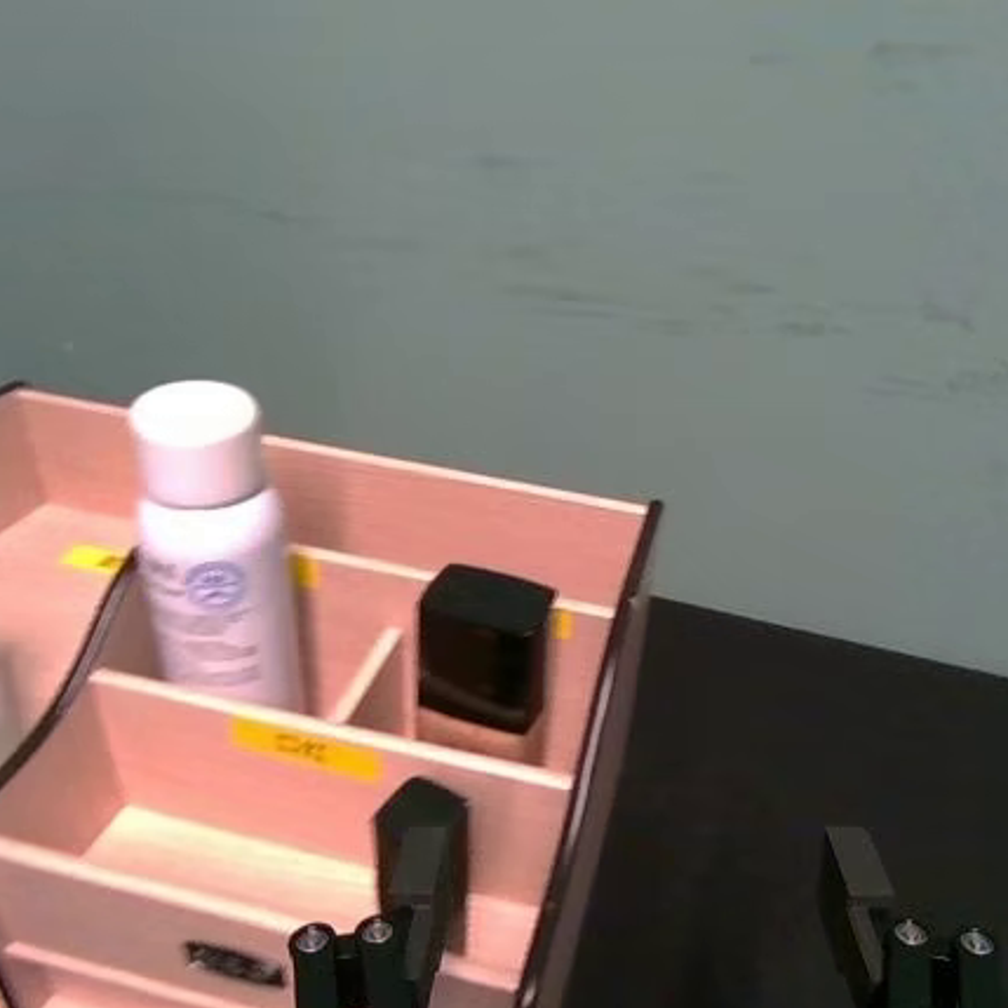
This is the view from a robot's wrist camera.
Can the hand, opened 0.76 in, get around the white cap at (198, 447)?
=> no
